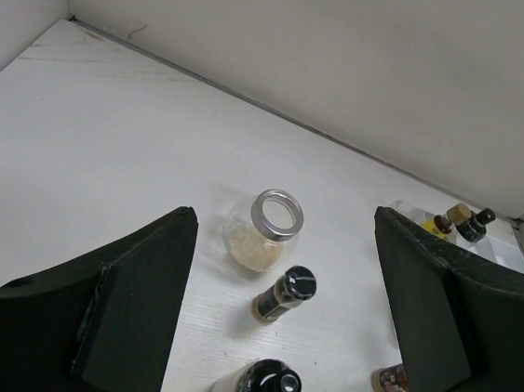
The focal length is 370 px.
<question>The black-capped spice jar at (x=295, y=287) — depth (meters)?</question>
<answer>0.410 meters</answer>
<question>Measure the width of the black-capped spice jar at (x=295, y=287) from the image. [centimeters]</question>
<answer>3.5 centimeters</answer>
